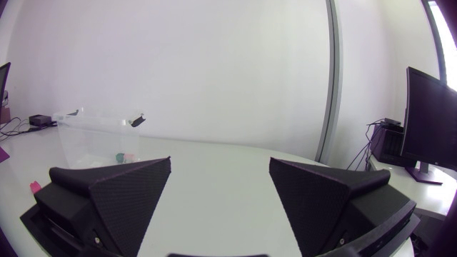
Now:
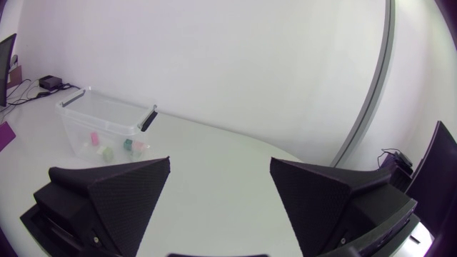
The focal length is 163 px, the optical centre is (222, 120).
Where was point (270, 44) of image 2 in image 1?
[233, 57]
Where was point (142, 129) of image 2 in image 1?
[133, 125]
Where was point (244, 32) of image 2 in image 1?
[210, 51]
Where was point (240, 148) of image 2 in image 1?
[226, 152]
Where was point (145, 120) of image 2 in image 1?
[134, 119]
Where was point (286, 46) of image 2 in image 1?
[248, 55]
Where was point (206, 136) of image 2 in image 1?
[193, 148]
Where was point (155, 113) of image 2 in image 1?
[142, 119]
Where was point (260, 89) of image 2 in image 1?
[233, 98]
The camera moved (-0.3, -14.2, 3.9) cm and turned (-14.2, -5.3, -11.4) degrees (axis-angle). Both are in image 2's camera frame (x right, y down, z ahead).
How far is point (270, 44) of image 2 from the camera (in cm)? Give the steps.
In image 1: (233, 57)
Lens distortion: too large to triangulate
Estimated depth ≈ 61.0 cm
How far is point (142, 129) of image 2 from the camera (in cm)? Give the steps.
In image 1: (133, 125)
Lens distortion: too large to triangulate
Estimated depth ≈ 32.9 cm
